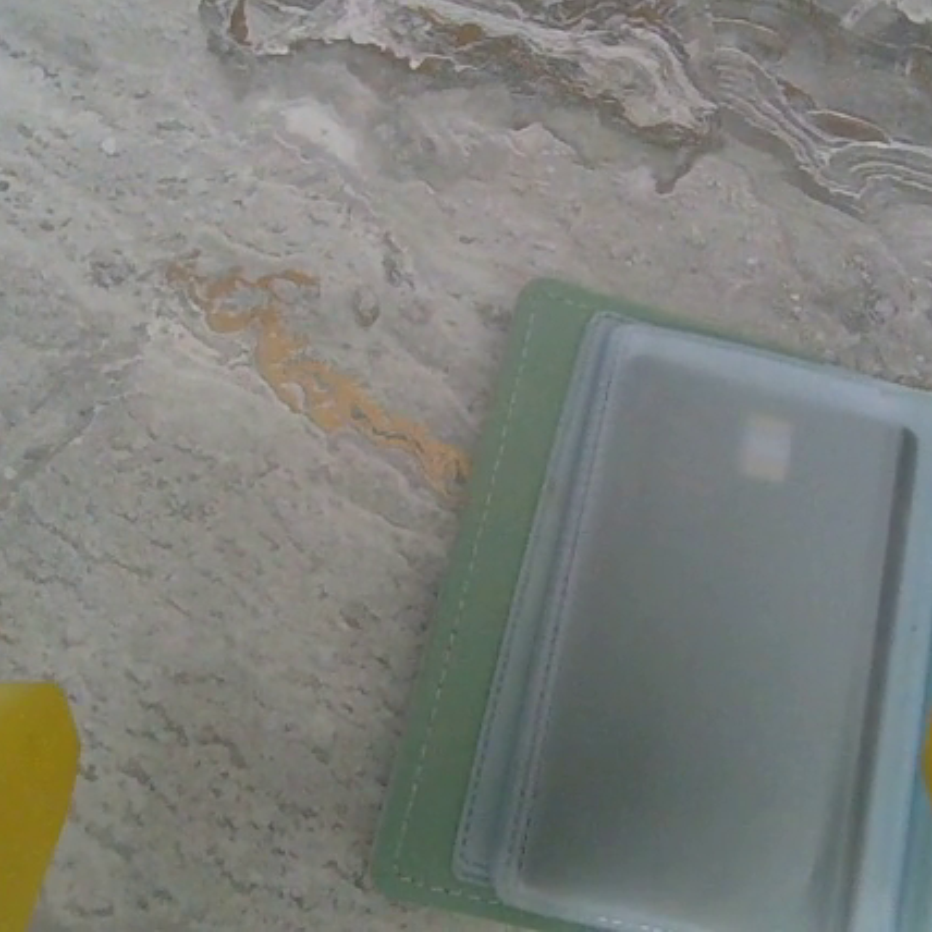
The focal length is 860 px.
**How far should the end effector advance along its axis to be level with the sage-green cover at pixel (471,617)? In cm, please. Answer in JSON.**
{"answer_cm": 4.8}

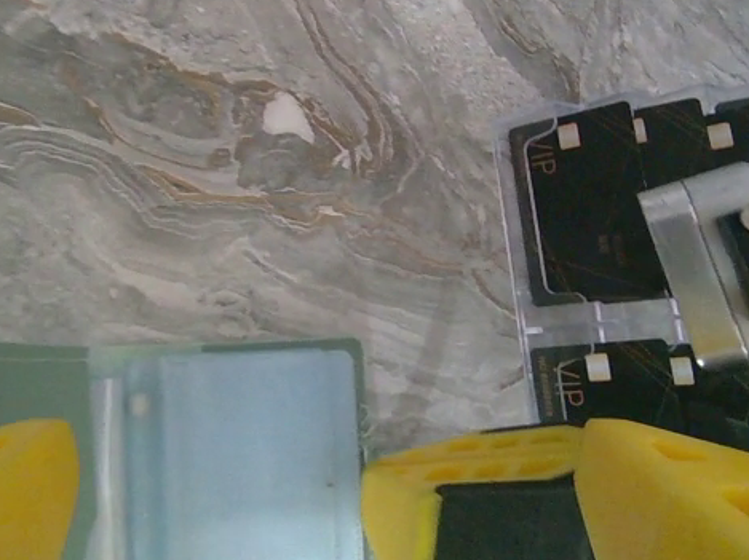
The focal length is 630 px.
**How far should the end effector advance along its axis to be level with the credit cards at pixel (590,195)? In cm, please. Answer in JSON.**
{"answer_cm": 18.5}

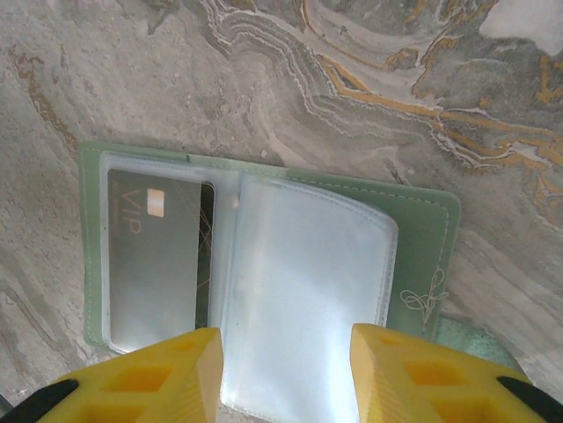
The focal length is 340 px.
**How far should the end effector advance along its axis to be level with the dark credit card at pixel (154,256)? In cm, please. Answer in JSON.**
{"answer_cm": 5.5}

